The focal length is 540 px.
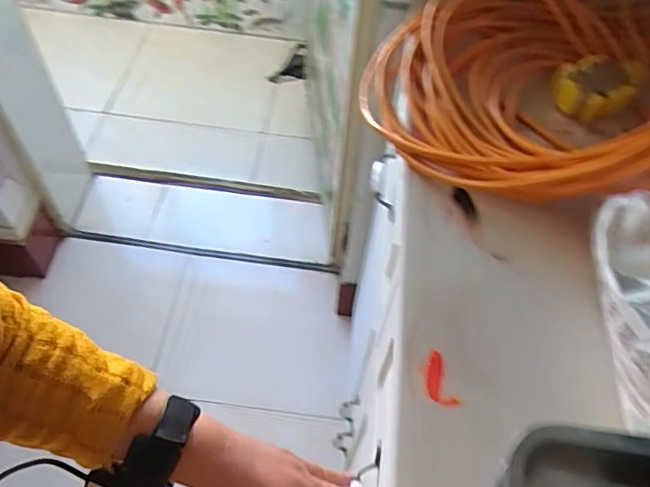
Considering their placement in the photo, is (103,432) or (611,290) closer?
(103,432)

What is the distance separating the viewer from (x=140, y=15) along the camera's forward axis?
7.733ft

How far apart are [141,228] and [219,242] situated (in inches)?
9.88

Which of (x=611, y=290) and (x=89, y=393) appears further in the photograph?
(x=611, y=290)

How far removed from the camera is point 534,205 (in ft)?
1.767

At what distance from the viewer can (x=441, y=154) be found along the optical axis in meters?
0.577

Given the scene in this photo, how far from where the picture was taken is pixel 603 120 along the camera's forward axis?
2.090 ft

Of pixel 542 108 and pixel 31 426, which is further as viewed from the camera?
pixel 542 108

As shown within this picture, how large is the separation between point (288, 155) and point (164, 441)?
1.588m

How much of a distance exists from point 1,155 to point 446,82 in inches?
46.62

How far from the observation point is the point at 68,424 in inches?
14.07

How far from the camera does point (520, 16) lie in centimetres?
69.3

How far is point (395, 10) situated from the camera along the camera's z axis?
2.651ft

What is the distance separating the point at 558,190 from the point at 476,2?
0.295 meters

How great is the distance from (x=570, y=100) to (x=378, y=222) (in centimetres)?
63.6

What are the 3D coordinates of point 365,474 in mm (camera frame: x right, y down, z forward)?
(40, 230, 505)

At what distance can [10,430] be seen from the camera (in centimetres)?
35.7

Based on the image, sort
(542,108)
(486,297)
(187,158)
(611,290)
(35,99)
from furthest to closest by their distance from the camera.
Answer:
(187,158), (35,99), (542,108), (486,297), (611,290)

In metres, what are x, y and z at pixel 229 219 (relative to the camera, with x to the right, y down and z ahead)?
(-0.309, -0.069, 1.737)

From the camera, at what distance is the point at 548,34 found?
691 mm

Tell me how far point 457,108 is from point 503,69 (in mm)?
121

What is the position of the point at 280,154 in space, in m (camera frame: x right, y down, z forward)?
(-0.156, -0.299, 1.926)

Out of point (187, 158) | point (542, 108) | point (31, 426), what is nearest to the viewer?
point (31, 426)
